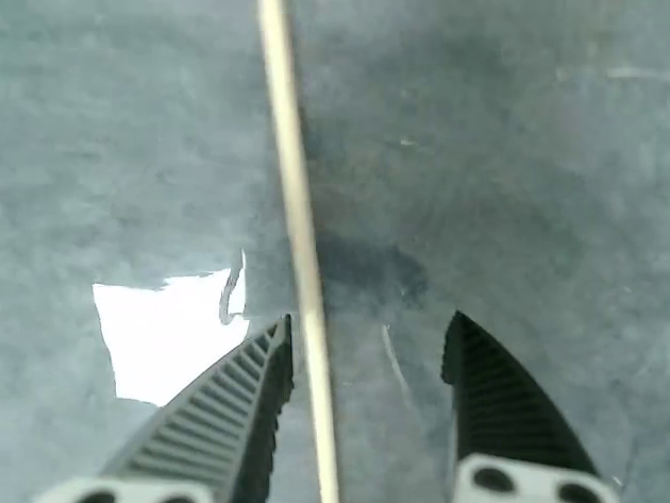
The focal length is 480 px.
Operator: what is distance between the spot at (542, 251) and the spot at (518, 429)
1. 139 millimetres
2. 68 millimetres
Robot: 2
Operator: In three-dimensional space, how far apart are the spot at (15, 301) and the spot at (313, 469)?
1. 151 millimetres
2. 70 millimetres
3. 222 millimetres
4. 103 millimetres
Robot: 4
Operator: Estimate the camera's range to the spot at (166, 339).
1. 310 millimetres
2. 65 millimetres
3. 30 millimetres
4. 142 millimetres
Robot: 4
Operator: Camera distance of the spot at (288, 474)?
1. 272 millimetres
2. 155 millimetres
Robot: 2
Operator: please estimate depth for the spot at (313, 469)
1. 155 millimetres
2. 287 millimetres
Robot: 1
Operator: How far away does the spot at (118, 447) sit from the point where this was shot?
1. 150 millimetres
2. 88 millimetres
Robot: 1
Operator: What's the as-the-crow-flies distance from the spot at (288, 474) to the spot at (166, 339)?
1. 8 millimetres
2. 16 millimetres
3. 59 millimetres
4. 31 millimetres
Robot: 3
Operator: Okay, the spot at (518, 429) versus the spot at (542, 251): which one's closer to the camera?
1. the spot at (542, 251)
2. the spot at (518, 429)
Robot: 2
